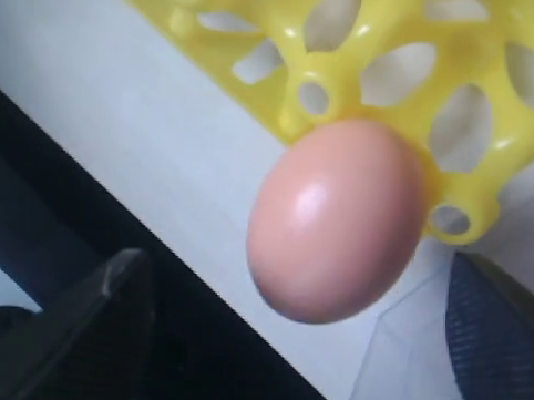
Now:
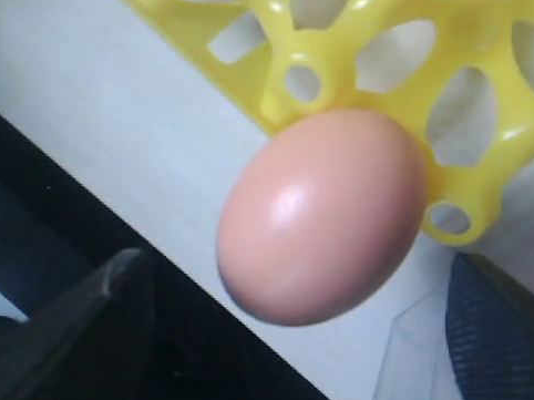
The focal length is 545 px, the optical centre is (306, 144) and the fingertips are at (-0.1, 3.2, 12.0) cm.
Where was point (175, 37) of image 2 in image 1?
[203, 61]
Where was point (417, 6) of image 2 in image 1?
[414, 30]
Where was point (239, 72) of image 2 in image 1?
[260, 91]
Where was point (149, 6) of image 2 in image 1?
[180, 35]
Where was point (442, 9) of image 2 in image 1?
[439, 33]
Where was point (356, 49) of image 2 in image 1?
[360, 67]
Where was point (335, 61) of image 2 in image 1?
[341, 78]
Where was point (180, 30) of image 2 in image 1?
[207, 55]
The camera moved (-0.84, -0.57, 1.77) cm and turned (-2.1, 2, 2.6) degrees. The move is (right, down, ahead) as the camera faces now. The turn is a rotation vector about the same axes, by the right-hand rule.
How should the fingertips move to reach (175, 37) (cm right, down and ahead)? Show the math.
Match in image 1: (203, 61)
Lens distortion: small
Without the rotation = (203, 61) rotated by (2.1, -2, -2.6) degrees = (178, 45)
Disparity in y = 45 - 37 = 8 px, too small to triangulate
Estimated depth ~ 13.1 cm
Right of the camera = (x - centre x) * depth / focal length = (175 - 306) * 13.1 / 545 = -3.1 cm
Down from the camera = (y - centre y) * depth / focal length = (37 - 144) * 13.1 / 545 = -2.6 cm
From the fingertips = (right, down, depth) - fingertips = (-3.1, -2.6, 13.1) - (-0.1, 3.2, 12.0) = (-3.0, -5.8, 1.1) cm
Would closing now pinch that exact spot? no
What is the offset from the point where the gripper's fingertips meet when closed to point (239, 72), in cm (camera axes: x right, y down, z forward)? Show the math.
Match in image 1: (260, 91)
Lens distortion: small
Without the rotation = (260, 91) rotated by (2.1, -2, -2.6) degrees = (238, 73)
Disparity in x = 238 - 239 = -1 px, too small to triangulate
Estimated depth ~ 13.8 cm
Right of the camera = (x - centre x) * depth / focal length = (239 - 306) * 13.8 / 545 = -1.7 cm
Down from the camera = (y - centre y) * depth / focal length = (72 - 144) * 13.8 / 545 = -1.8 cm
From the fingertips = (right, down, depth) - fingertips = (-1.7, -1.8, 13.8) - (-0.1, 3.2, 12.0) = (-1.6, -5.0, 1.8) cm
Would closing now pinch that exact spot? no
